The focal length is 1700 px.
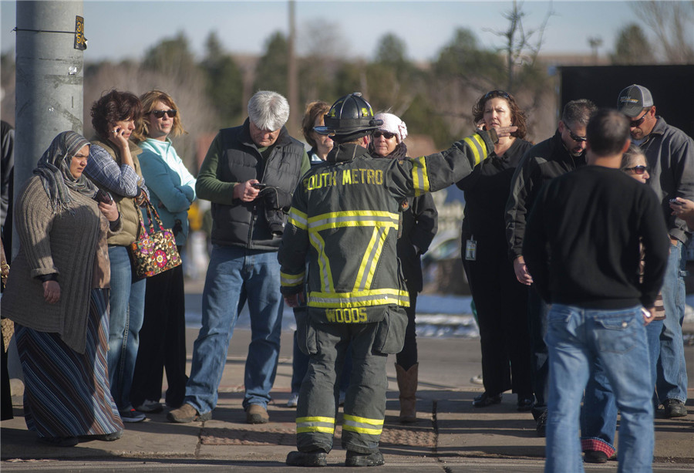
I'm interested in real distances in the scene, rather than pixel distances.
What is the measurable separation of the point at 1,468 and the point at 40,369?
0.83 metres

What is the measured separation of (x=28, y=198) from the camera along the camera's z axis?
32.3ft

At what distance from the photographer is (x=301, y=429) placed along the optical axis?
9203 millimetres

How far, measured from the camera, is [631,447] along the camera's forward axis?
296 inches

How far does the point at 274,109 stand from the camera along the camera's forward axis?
11.4 meters

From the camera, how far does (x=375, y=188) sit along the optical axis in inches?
366

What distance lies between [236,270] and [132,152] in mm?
1069

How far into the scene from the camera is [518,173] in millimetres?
10648

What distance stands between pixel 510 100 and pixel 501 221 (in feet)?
2.81

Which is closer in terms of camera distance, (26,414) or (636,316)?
(636,316)

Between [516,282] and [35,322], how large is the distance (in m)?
3.47

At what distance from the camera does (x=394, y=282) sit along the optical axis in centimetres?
945

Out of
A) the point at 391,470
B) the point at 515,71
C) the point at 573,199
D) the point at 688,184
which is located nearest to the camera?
the point at 573,199

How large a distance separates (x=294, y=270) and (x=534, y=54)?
8.61 meters

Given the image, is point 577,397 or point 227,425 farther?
point 227,425

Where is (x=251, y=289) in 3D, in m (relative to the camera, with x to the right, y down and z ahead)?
(-0.66, 0.37, 11.73)

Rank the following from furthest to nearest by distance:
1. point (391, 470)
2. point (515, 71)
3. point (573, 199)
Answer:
point (515, 71) > point (391, 470) > point (573, 199)

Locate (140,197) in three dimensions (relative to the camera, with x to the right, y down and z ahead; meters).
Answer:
(-1.36, -0.25, 11.20)

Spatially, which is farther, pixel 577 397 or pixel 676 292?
pixel 676 292

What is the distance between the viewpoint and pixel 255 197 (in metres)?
11.3

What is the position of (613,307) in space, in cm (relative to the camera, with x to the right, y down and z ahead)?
(119, 32, 759)

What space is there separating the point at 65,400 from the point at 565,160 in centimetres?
339

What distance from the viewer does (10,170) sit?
14.2m
